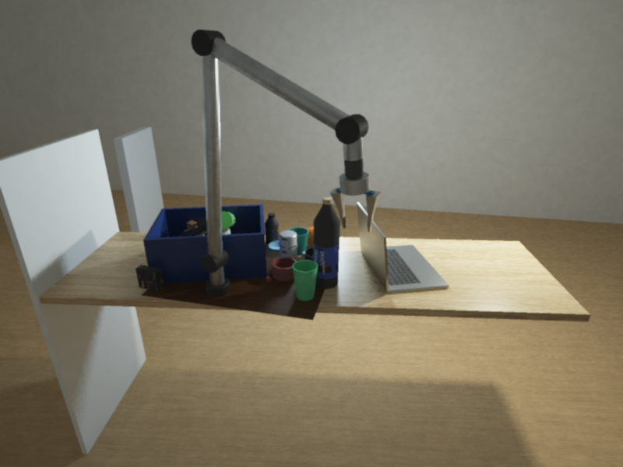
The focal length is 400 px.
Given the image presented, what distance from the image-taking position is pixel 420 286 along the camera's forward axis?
54.10 inches

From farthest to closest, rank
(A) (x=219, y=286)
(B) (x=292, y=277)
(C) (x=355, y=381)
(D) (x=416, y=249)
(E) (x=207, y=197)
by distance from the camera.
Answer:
(C) (x=355, y=381), (D) (x=416, y=249), (B) (x=292, y=277), (A) (x=219, y=286), (E) (x=207, y=197)

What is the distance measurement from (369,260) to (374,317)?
3.426 feet

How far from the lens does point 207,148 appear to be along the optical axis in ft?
3.723

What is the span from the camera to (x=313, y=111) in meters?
0.947

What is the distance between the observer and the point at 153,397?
189.7 centimetres

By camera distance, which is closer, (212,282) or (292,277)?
(212,282)

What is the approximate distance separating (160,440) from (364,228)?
122.6 centimetres

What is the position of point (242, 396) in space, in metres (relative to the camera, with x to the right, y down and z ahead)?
(-0.324, 0.768, 1.903)

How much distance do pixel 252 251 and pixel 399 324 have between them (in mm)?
1338

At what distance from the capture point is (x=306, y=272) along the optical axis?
49.53 inches

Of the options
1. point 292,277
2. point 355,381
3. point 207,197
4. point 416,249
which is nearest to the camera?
point 207,197

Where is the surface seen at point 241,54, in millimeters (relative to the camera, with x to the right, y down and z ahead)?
(-171, -439, 994)

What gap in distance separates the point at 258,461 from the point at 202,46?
4.905ft

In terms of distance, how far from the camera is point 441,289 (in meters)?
1.379

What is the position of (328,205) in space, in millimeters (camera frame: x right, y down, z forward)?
(53, -90, 1286)

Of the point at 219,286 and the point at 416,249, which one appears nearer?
the point at 219,286

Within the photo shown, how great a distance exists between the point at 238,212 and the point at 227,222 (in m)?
0.252

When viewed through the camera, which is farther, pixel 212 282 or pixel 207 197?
pixel 212 282

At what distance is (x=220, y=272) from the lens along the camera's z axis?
4.334ft

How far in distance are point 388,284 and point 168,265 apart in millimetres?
758

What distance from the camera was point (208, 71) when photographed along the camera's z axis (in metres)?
1.046

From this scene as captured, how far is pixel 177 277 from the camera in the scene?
4.611 ft
